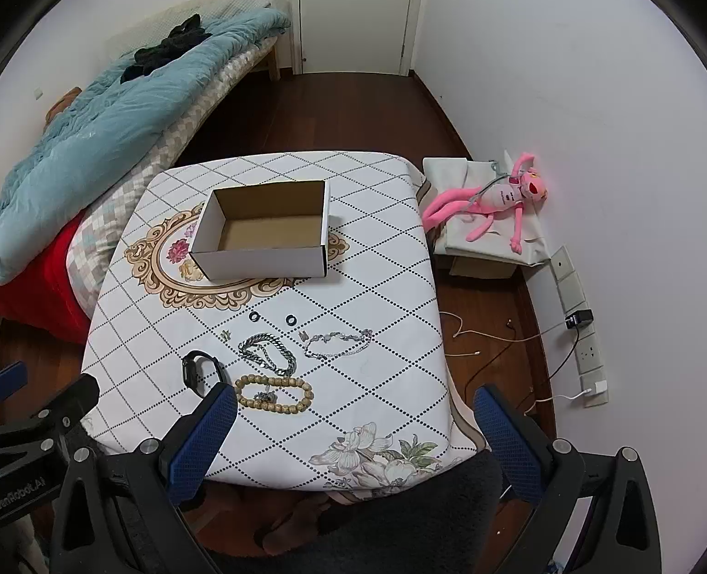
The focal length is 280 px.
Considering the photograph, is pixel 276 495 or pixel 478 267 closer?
pixel 276 495

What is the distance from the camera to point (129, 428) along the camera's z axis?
259 mm

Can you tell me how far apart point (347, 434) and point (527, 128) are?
3.217 ft

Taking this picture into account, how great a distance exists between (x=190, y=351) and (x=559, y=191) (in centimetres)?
91.3

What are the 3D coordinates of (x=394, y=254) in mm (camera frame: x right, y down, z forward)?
(59, -48, 405)

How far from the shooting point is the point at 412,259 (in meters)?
0.400

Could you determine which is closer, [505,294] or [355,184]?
[355,184]

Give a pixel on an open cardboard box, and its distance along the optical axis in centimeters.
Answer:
[266, 232], 41.4 centimeters

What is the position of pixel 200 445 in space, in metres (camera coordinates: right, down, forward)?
(-0.050, 0.051, 0.071)

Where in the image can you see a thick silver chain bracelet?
[268, 353]

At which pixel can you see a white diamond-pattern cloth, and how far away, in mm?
(394, 277), 386 mm

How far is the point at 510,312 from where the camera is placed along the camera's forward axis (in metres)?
0.847

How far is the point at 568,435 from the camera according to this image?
0.530 metres

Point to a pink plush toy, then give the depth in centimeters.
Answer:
(499, 199), 74.5 centimeters

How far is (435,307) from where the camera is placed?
368mm

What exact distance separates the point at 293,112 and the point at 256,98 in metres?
0.430

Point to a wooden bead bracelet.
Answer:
(273, 395)

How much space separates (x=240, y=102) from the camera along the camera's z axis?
4.945ft

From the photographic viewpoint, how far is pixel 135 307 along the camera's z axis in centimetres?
34.5

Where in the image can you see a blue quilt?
(82, 131)

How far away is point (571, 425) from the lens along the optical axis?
0.529m

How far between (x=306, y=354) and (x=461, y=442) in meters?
0.231

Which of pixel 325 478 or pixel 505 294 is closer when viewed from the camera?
pixel 325 478
